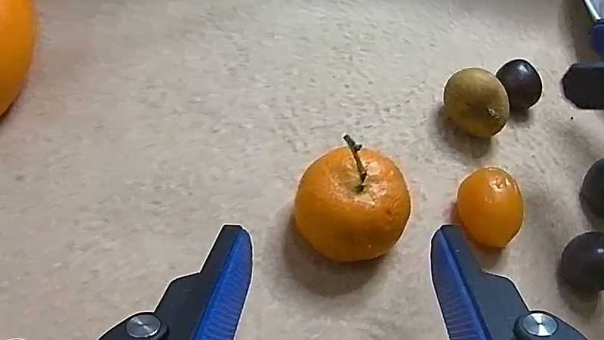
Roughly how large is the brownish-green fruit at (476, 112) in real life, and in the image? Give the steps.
Actual span ≈ 2.8 cm
Opposite edges: (476, 68), (476, 136)
Apparent span = 136 - 68 = 68 px
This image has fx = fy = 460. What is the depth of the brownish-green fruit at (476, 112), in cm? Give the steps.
Depth = focal length * actual span / apparent span = 460 * 2.8 / 68 = 18.9 cm
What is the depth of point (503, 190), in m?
0.155
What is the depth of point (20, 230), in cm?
12.5
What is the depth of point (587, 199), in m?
0.181
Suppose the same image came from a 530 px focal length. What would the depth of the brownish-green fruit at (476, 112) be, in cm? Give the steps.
Depth = focal length * actual span / apparent span = 530 * 2.8 / 68 = 21.8 cm
